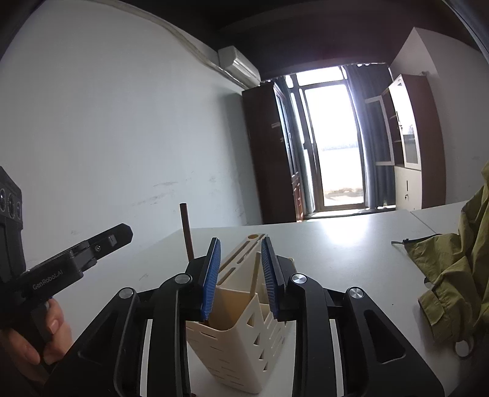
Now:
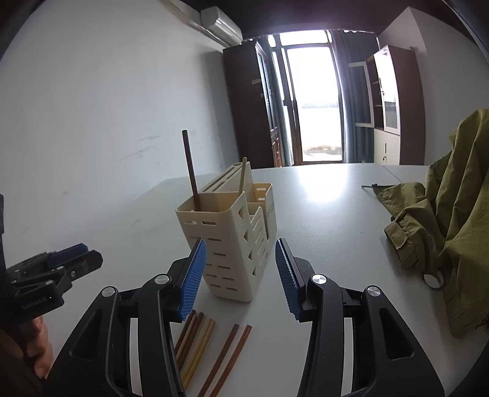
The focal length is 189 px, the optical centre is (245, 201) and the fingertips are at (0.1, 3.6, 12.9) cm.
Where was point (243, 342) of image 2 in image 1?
out of view
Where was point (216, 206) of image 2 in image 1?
[223, 309]
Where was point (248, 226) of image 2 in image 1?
[261, 328]
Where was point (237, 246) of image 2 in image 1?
[243, 354]
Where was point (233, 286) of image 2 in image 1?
[238, 382]
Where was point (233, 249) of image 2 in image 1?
[239, 357]
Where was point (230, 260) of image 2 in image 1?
[234, 365]
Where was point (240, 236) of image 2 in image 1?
[249, 345]
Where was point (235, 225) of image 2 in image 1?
[242, 339]
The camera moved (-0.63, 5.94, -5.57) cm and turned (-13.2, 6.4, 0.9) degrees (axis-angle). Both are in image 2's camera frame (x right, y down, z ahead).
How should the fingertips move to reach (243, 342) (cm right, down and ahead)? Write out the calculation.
Same point in image 1: out of view, so can't triangulate
Estimated depth ≈ 19.6 cm
Right of the camera ≈ -0.2 cm
Down from the camera ≈ 18.6 cm
Offset = (right, down, depth) - fingertips = (-0.2, 18.6, 19.6) - (0.1, 3.6, 12.9) = (-0.3, 15.0, 6.7) cm
Between the fingers? no
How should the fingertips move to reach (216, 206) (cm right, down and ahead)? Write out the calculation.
Same point in image 1: (223, 309)
Lens distortion: too large to triangulate
Estimated depth ≈ 25.3 cm
Right of the camera = (x - centre x) * depth / focal length = (216 - 245) * 25.3 / 189 = -3.9 cm
Down from the camera = (y - centre y) * depth / focal length = (206 - 201) * 25.3 / 189 = 0.7 cm
Offset = (right, down, depth) - fingertips = (-3.9, 0.7, 25.3) - (0.1, 3.6, 12.9) = (-4.0, -2.9, 12.4) cm
Between the fingers? no
